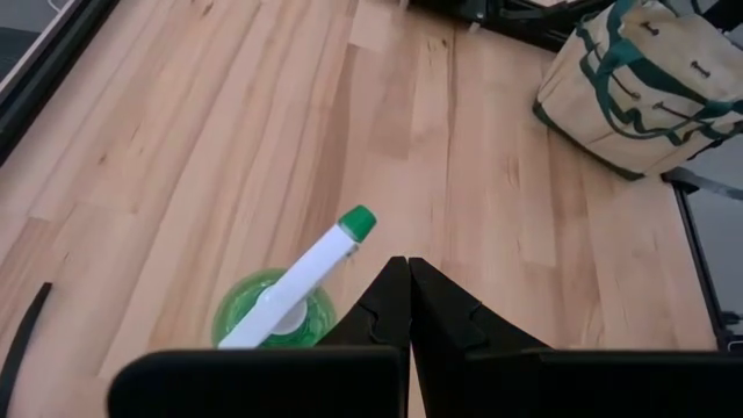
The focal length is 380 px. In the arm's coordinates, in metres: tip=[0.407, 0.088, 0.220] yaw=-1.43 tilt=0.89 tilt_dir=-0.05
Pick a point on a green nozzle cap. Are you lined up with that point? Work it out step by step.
Green nozzle cap: at (356, 222)
Spot straight below the gripper: (324, 372)
Gap right in the picture: about -0.005 m (as if seen from straight overhead; perspective puts the point's pixel right of the landing spot)
Gap up in the picture: about 0.047 m
Picture right, in the arm's axes = (cos(yaw), sin(yaw)) = (cos(-1.43), sin(-1.43)) = (0.140, -0.990)
Picture up, in the arm's axes = (-sin(yaw), cos(yaw)) = (0.990, 0.140)
Move = gap right * picture right + gap up * picture up = -0.005 * (0.140, -0.990) + 0.047 * (0.990, 0.140) = (0.046, 0.012) m
Goal = tip + move = (0.407, 0.088) + (0.046, 0.012) = (0.453, 0.100) m
Distance to move = sqrt(0.046^2 + 0.012^2) = 0.048 m
Lined up (within 0.02 m)? 0.048 >= 0.02, so no
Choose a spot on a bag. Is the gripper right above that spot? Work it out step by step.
Bag: at (641, 93)
Spot straight below the gripper: (324, 372)
Gap right in the picture: about 0.292 m
Gap up in the picture: about 0.257 m
Picture right, in the arm's axes = (cos(yaw), sin(yaw)) = (cos(-1.43), sin(-1.43)) = (0.140, -0.990)
Picture up, in the arm's axes = (-sin(yaw), cos(yaw)) = (0.990, 0.140)
Move = gap right * picture right + gap up * picture up = 0.292 * (0.140, -0.990) + 0.257 * (0.990, 0.140) = (0.295, -0.253) m
Goal = tip + move = (0.407, 0.088) + (0.295, -0.253) = (0.702, -0.165) m
Distance to move = sqrt(0.295^2 + (-0.253)^2) = 0.389 m
Lined up (within 0.02 m)? 0.389 >= 0.02, so no
